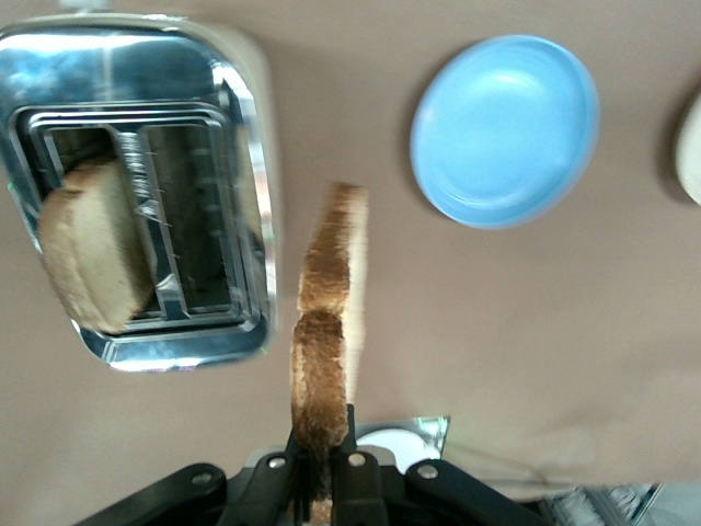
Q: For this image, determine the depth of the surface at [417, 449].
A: The depth is 685 mm.
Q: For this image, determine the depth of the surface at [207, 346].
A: The depth is 333 mm.
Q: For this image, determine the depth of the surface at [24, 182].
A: The depth is 254 mm.
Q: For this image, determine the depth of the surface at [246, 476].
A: The depth is 115 mm.
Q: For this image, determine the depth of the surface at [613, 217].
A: The depth is 545 mm.
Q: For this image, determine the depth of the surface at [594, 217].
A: The depth is 541 mm.
